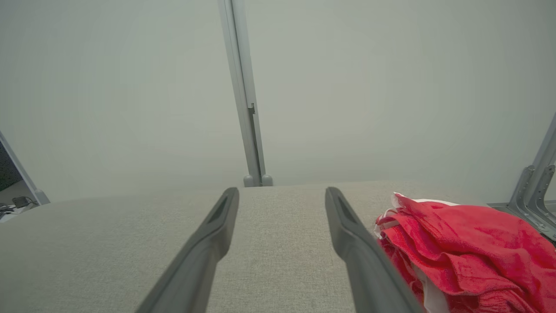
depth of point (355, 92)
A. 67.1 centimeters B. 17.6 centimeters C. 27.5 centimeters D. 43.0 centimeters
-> A
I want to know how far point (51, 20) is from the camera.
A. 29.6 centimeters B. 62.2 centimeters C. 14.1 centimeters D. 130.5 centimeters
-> B
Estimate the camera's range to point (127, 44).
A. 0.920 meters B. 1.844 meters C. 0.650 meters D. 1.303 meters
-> C
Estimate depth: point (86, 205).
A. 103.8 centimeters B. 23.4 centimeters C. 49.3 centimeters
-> C
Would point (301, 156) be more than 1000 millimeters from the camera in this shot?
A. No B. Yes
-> A
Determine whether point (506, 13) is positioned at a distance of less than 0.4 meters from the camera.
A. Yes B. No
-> B
